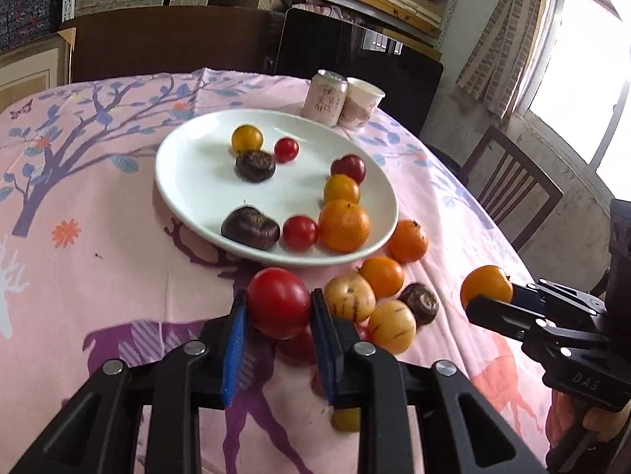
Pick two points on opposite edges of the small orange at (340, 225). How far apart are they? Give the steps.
Real size: about 4.4 cm
Edges: (318, 220), (369, 232)
Apparent size = sqrt((369 - 318)^2 + (232 - 220)^2) = 52 px
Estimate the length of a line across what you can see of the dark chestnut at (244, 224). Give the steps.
Real size: about 4.4 cm
Edges: (226, 217), (279, 238)
Apparent size = sqrt((279 - 226)^2 + (238 - 217)^2) = 57 px
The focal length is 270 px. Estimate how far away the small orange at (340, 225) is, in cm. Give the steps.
Distance = focal length * real size / apparent size = 270 * 4.4 / 52 = 22.8 cm
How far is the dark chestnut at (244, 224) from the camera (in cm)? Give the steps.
Distance = focal length * real size / apparent size = 270 * 4.4 / 57 = 20.8 cm
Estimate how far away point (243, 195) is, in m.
0.27
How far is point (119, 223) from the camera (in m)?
0.21
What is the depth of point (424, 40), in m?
1.11
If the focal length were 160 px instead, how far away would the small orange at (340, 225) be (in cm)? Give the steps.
Distance = focal length * real size / apparent size = 160 * 4.4 / 52 = 13.5 cm
